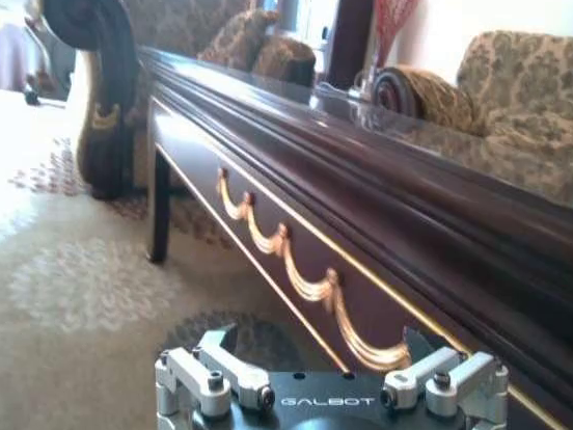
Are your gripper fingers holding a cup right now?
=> No, they aren't.
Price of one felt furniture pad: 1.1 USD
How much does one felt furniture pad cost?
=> 1.1 USD
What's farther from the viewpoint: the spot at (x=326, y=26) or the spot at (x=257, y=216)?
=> the spot at (x=326, y=26)
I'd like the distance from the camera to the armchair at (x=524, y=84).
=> 5.9 ft
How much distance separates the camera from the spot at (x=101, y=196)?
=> 4.8 ft
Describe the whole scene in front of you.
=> A long, glossy dark wood table with gold trim and draped gold carvings stretches across the view. Behind it are seats with patterned upholstery, and a light carpet with flower-like designs covers the floor. Your gripper, marked GALBOT, shows at the bottom edge.
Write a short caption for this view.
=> Ornate dark furniture in a bright living room
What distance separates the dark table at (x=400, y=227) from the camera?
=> 1.0 ft
